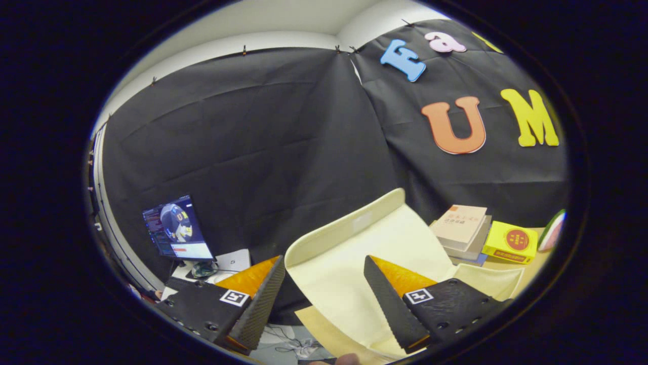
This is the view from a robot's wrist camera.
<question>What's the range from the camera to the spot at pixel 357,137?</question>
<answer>~0.893 m</answer>
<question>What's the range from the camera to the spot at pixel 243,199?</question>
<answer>~0.727 m</answer>
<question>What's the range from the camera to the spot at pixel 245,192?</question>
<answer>~0.727 m</answer>
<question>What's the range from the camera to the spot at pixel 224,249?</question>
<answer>~0.697 m</answer>
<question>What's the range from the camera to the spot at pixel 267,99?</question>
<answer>~0.696 m</answer>
